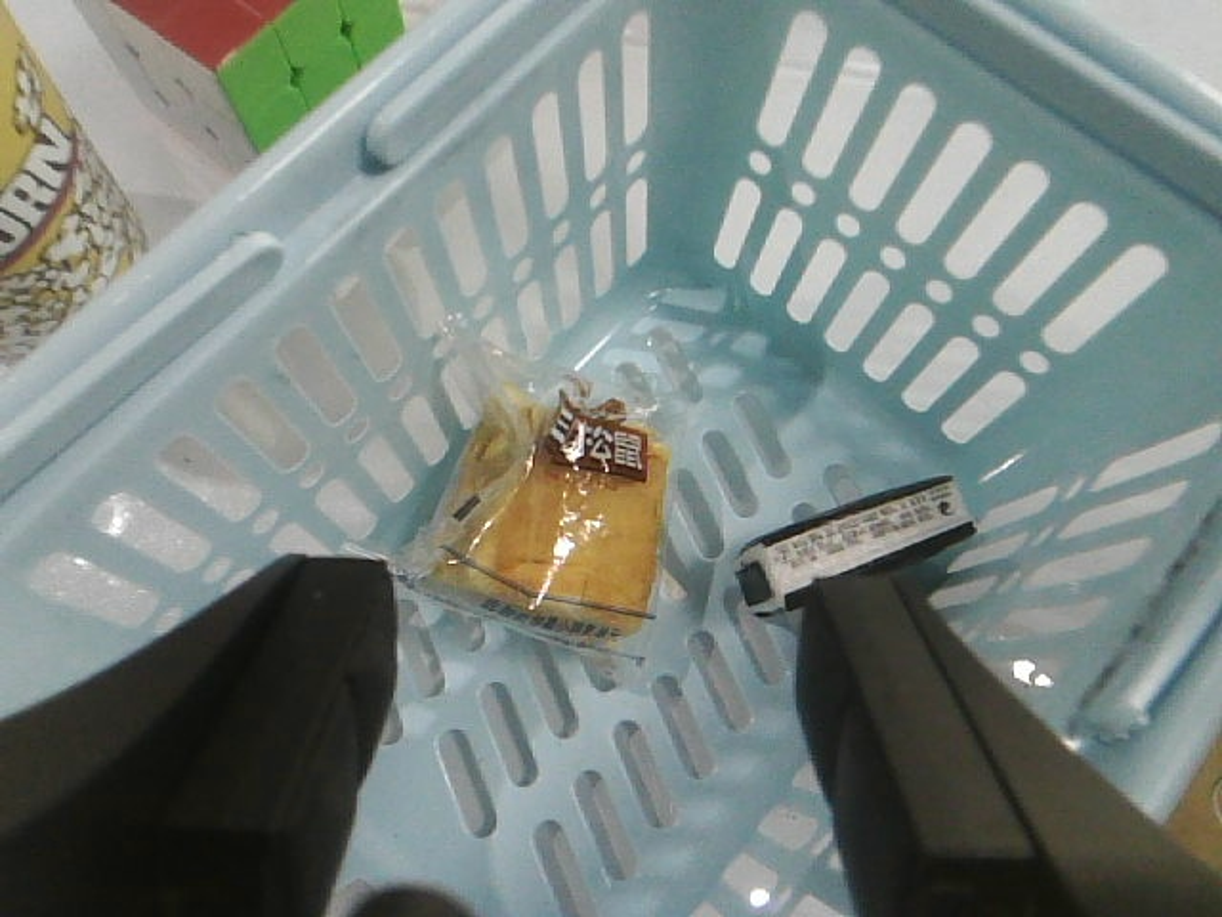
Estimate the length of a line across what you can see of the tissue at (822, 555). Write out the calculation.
Physical span: about 8.2 cm
Edges: (741, 587), (964, 500)
Span in pixels = sqrt((964 - 741)^2 + (587 - 500)^2) = 239 px
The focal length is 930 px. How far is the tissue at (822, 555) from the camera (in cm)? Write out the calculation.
Distance from the camera = focal length * physical span / span in pixels = 930 * 8.2 / 239 = 31.9 cm
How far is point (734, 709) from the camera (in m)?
0.35
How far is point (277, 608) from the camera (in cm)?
10.1
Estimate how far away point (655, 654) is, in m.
0.35
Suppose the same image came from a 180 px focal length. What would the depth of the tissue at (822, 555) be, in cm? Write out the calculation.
Distance from the camera = focal length * physical span / span in pixels = 180 * 8.2 / 239 = 6.2 cm
